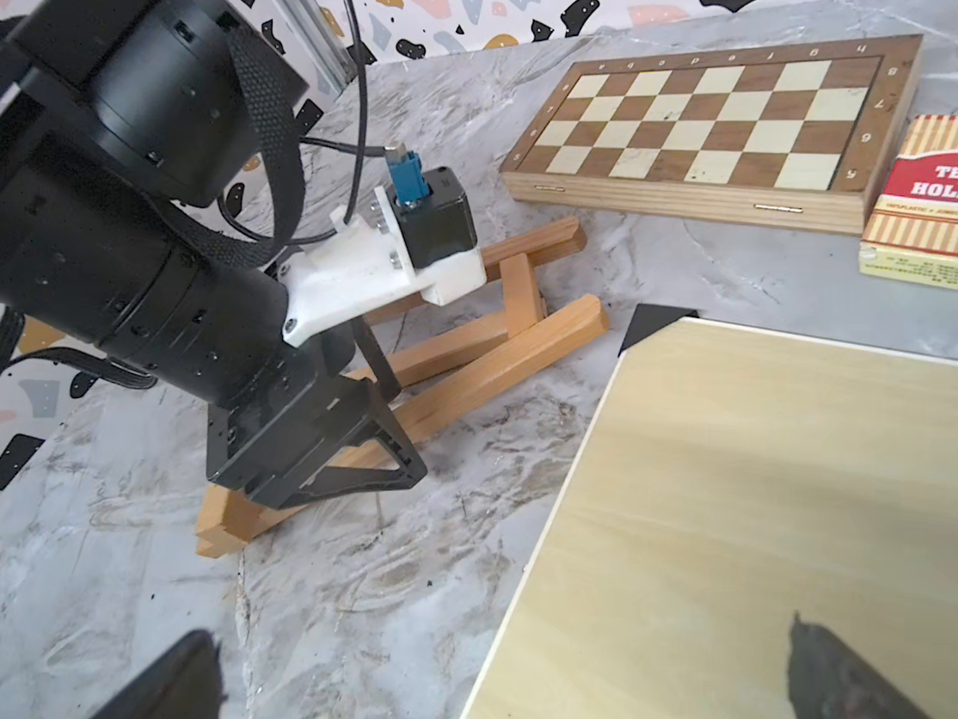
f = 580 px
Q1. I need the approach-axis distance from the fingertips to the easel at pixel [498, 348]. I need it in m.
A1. 0.223

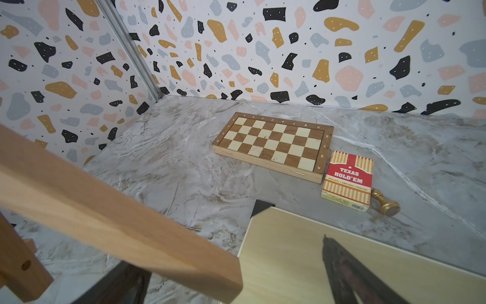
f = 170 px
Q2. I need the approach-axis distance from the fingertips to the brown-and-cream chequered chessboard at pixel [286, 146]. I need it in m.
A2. 0.251

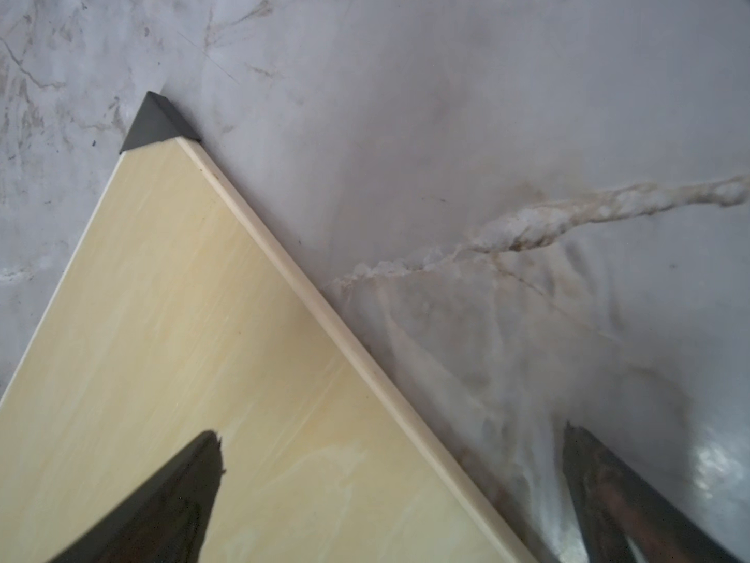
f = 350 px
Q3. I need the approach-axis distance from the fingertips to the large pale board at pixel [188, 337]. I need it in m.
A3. 0.061

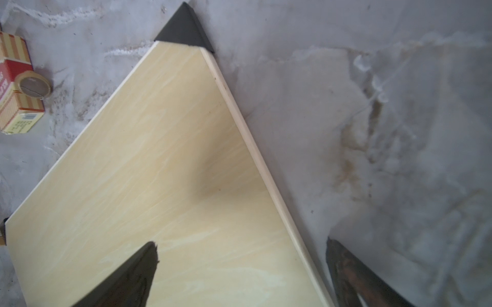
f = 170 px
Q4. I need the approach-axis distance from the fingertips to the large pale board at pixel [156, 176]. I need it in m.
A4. 0.054

